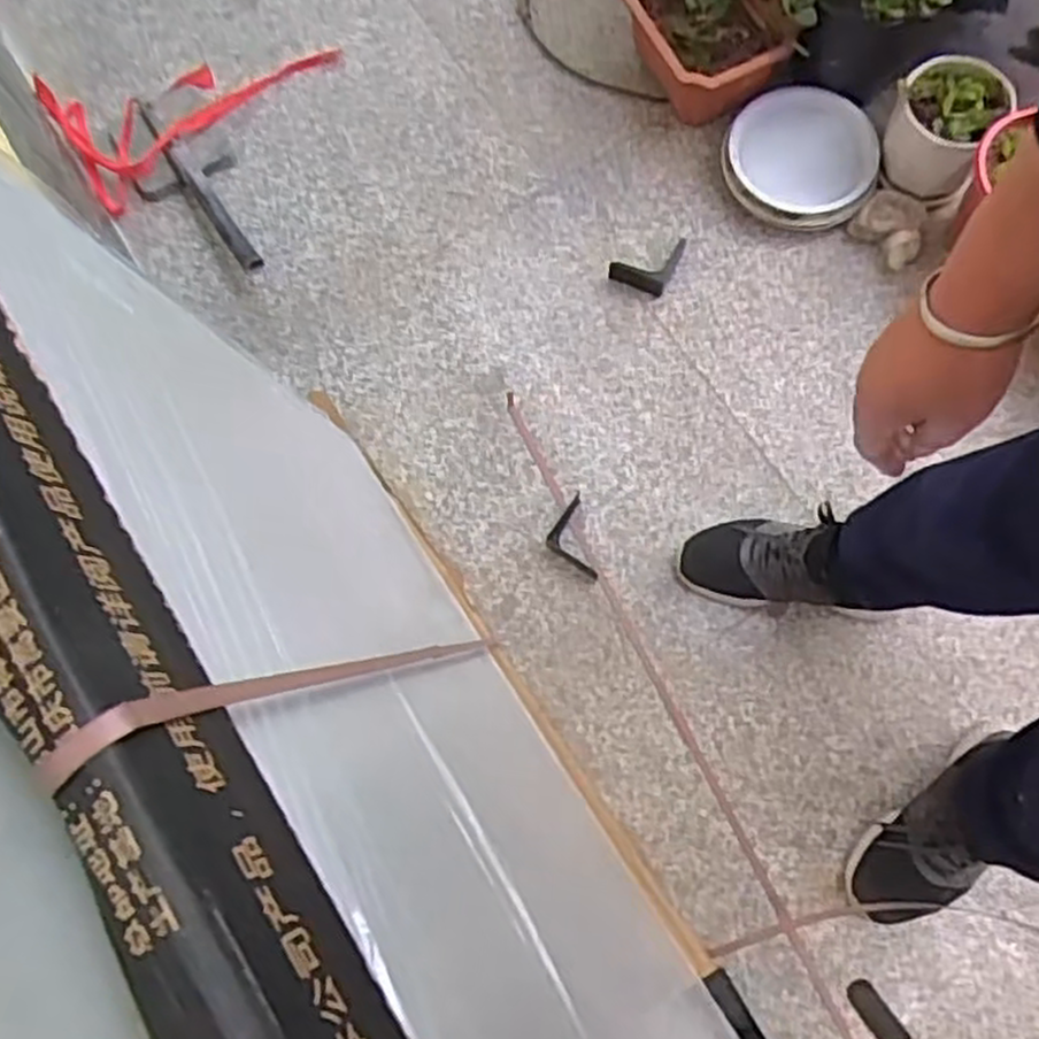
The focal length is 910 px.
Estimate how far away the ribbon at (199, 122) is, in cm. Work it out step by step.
Edges: (32, 85), (341, 58)
Physical size ~ 44.0 cm
Size in the image = sqrt((341 - 32)**2 + (85 - 58)**2) = 310 px
Depth = focal length * physical size / size in the image = 910 * 44.0 / 310 = 129.2 cm
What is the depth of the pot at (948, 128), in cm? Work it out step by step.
Edges: (981, 59), (891, 187)
Physical size ~ 19.7 cm
Size in the image = sqrt((981 - 891)**2 + (187 - 59)**2) = 156 px
Depth = focal length * physical size / size in the image = 910 * 19.7 / 156 = 114.9 cm
